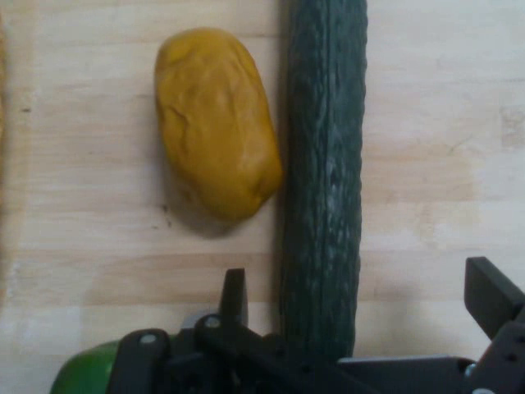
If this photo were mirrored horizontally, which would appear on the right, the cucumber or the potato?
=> the potato
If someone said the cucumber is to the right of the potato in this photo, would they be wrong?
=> no
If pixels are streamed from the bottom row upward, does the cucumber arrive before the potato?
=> yes
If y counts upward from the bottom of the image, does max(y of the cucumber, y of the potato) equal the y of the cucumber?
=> no
